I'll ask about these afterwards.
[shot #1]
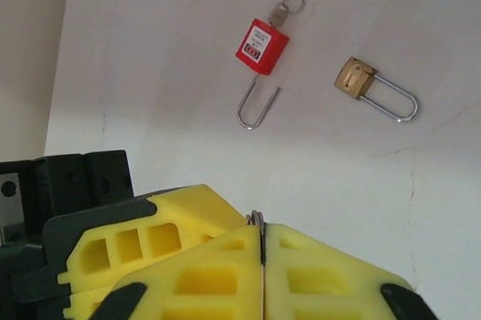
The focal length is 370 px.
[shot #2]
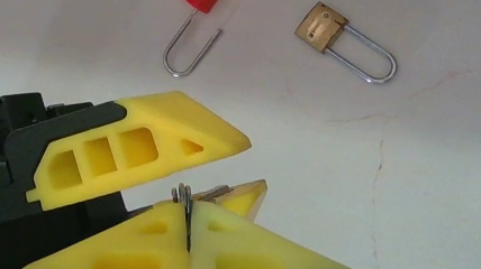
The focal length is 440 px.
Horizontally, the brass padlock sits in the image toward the right.
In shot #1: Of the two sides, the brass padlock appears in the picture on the right.
